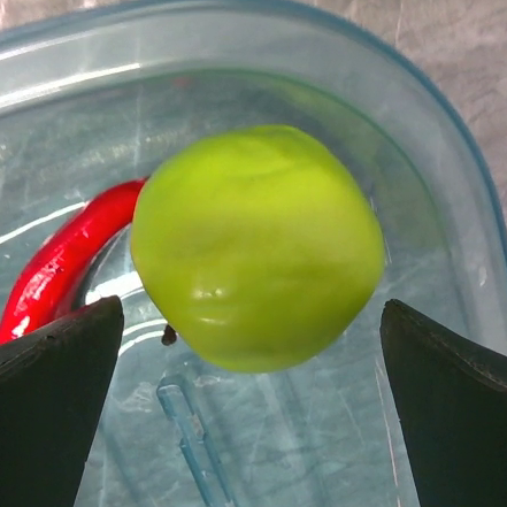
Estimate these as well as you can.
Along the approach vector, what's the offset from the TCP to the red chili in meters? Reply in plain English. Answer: Around 0.019 m forward.
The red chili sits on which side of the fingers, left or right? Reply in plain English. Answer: The red chili? left.
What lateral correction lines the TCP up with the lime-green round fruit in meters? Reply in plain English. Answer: 0.004 m right, approximately.
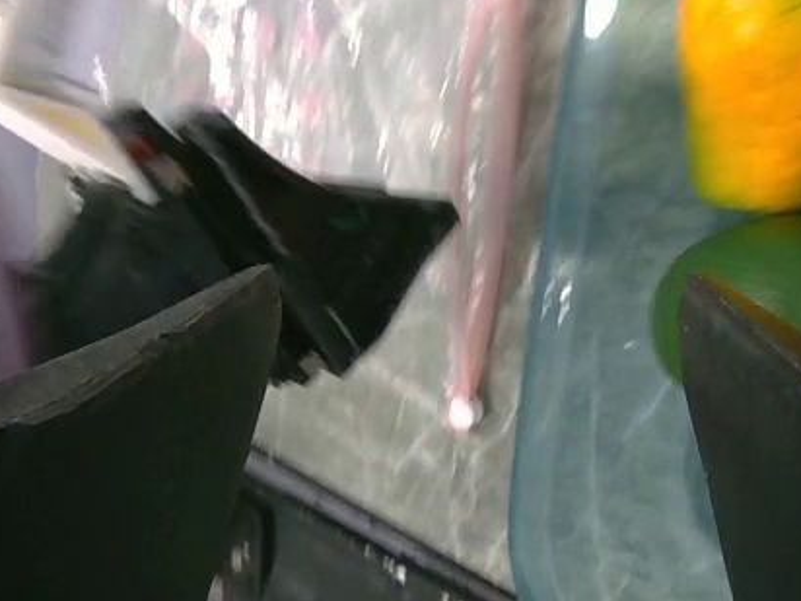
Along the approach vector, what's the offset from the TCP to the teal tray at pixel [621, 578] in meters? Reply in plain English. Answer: Around 0.006 m forward.
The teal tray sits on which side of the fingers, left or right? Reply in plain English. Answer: The teal tray? right.
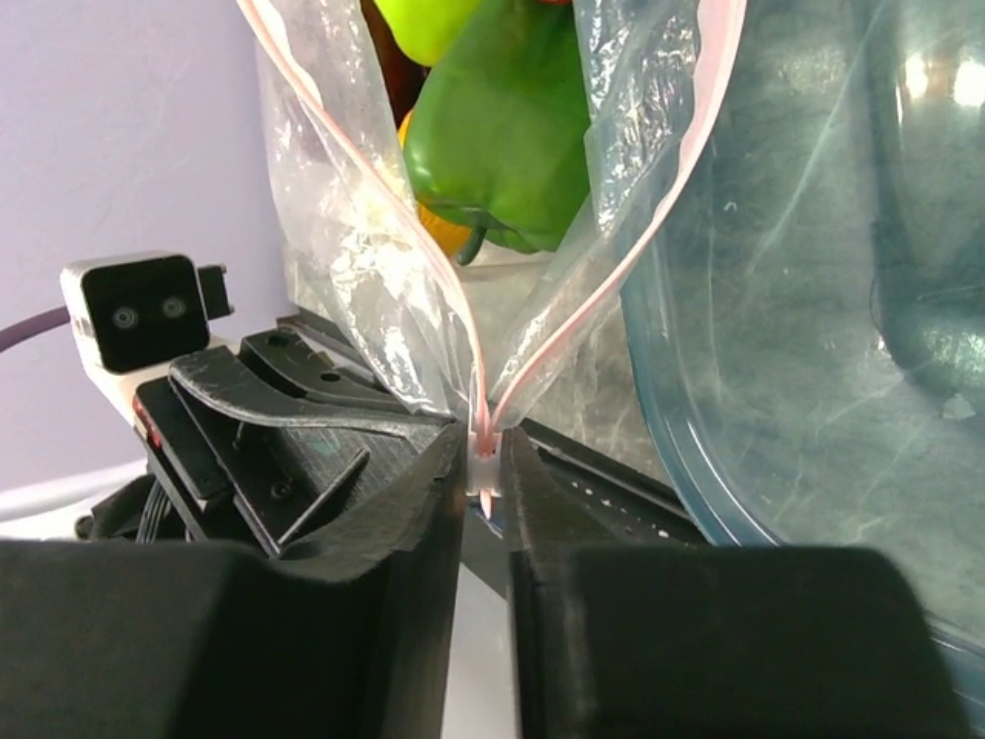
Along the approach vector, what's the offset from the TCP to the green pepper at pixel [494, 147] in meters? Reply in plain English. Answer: Around 0.112 m forward.
